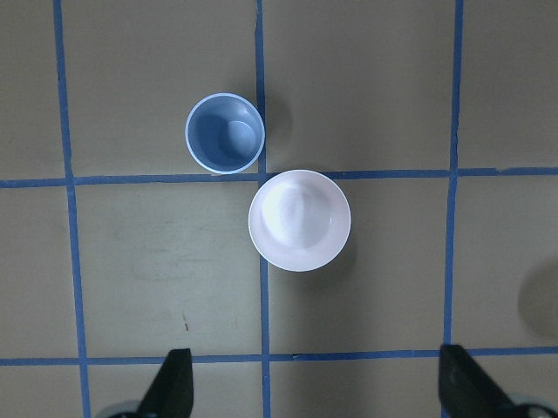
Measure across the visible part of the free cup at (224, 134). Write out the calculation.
True span ≈ 8.8 cm
Endpoints: (224, 93), (224, 173)
Apparent span = 173 - 93 = 80 px
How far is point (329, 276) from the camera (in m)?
0.523
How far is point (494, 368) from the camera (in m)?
0.540
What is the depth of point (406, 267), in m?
0.523
